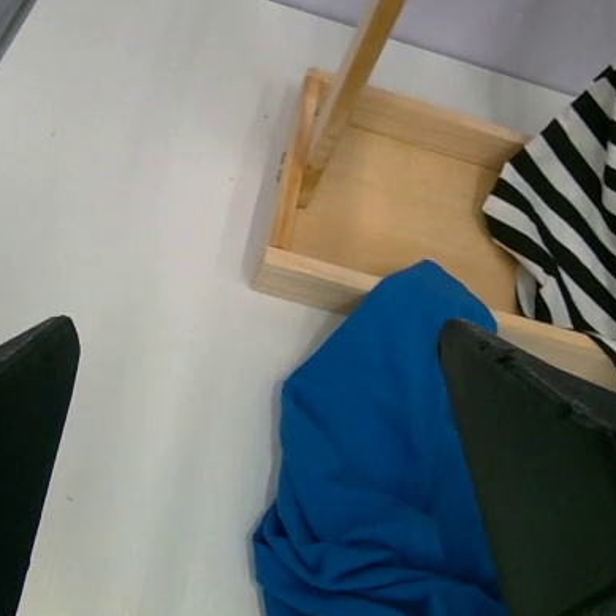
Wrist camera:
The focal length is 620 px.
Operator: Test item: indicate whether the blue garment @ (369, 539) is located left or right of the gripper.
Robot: right
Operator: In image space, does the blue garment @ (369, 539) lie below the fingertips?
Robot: yes
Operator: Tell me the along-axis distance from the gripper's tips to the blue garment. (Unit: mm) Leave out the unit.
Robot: 44
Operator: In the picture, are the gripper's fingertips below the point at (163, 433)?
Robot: no
